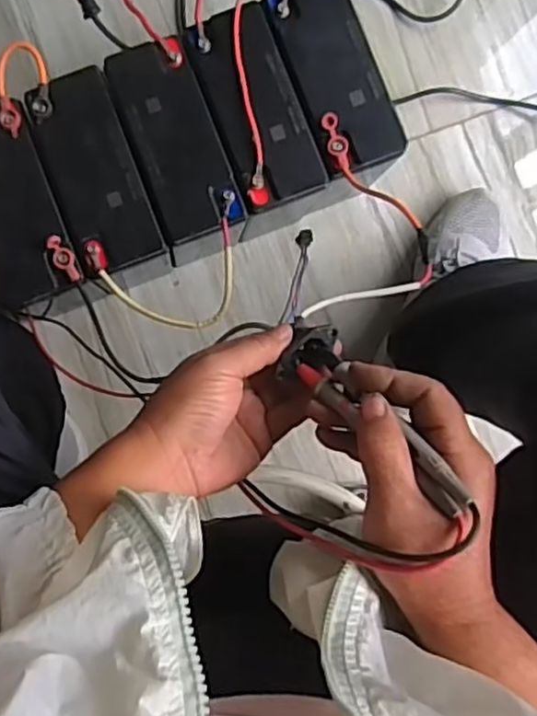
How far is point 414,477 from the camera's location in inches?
14.11

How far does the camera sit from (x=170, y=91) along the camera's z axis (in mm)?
587

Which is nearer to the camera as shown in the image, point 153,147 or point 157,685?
point 157,685

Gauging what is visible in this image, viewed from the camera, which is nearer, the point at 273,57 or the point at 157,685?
the point at 157,685

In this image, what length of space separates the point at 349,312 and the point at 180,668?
0.574 meters

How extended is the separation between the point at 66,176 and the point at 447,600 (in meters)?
0.439

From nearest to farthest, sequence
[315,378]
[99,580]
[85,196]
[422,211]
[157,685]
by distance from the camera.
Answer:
[157,685] → [99,580] → [315,378] → [85,196] → [422,211]

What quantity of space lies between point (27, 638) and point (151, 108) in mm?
473

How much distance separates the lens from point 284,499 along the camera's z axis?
763 mm

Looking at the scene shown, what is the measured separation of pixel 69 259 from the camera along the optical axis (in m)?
0.573

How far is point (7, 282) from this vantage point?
23.82 inches

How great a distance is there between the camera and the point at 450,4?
2.564 feet

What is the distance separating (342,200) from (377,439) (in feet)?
1.491

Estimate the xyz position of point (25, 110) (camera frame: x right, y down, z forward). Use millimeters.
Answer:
(-215, -219, 570)

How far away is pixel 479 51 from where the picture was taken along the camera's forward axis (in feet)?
2.599

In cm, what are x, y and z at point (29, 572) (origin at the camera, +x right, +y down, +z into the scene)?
(-11.1, 9.9, 31.5)

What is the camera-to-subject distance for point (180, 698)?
0.743 feet

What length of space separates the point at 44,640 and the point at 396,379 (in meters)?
0.226

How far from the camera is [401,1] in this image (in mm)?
784

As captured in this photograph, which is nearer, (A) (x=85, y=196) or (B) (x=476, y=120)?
(A) (x=85, y=196)

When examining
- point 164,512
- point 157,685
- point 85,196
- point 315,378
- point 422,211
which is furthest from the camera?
point 422,211

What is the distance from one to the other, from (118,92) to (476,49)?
44.0 centimetres

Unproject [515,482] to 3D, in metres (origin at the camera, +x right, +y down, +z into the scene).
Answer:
(0.146, 0.073, 0.441)
